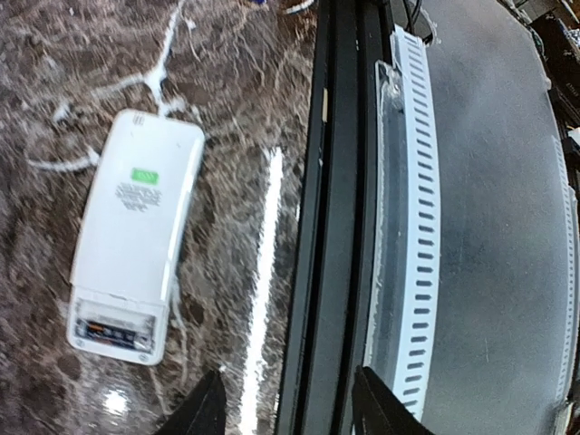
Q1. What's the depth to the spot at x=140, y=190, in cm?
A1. Maybe 15.4 cm.

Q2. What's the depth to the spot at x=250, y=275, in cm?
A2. Maybe 18.2 cm.

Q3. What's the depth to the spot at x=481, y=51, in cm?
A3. Maybe 33.3 cm.

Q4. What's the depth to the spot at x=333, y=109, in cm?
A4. Maybe 22.4 cm.

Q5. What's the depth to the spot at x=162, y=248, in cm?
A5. Maybe 15.2 cm.

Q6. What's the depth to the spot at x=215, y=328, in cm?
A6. Maybe 17.0 cm.

